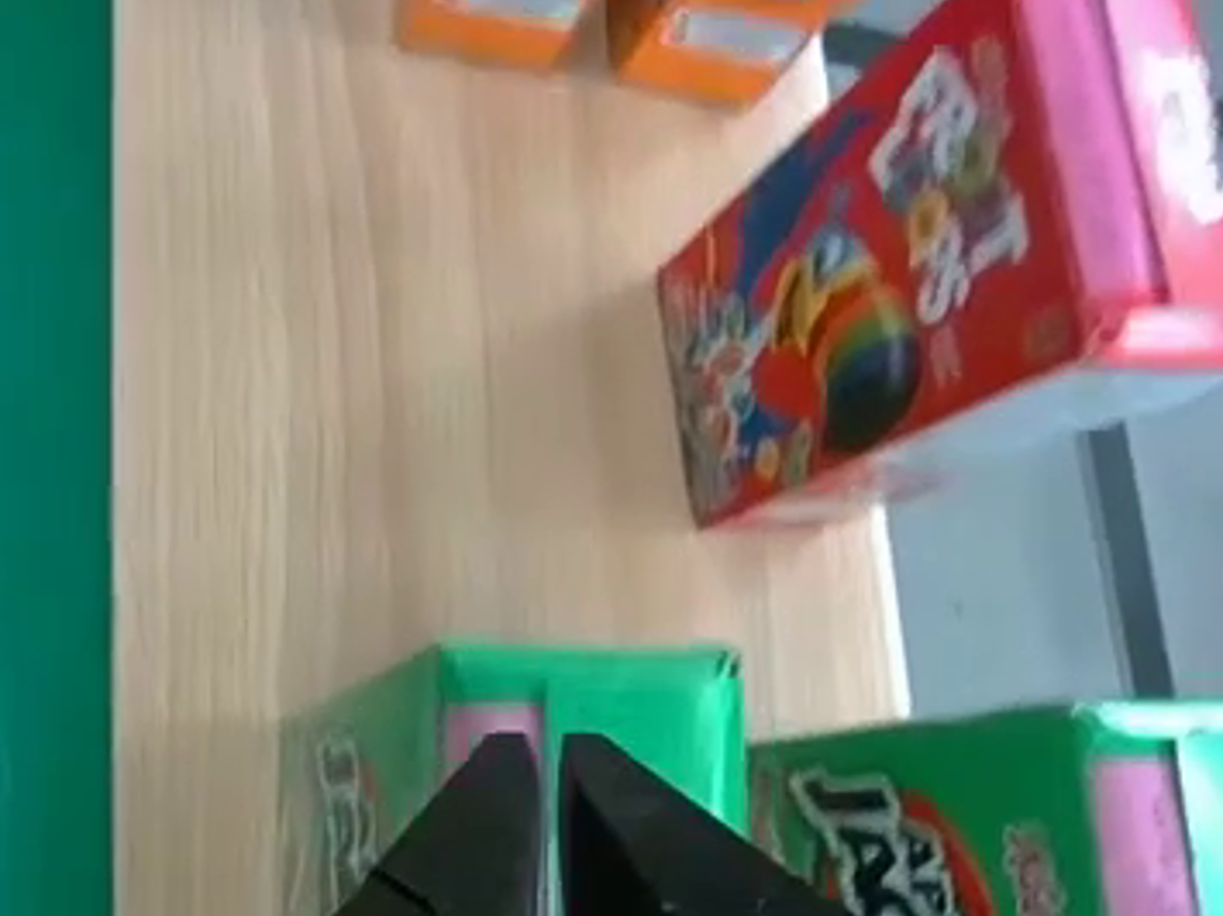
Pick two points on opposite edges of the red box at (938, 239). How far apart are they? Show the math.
True span ~ 12.4 cm
Edge pixels: (666, 330), (1215, 147)
Span in pixels = sqrt((1215 - 666)**2 + (330 - 147)**2) = 579 px
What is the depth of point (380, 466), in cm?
26.0
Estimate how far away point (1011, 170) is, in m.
0.186
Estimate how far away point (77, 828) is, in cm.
26.8
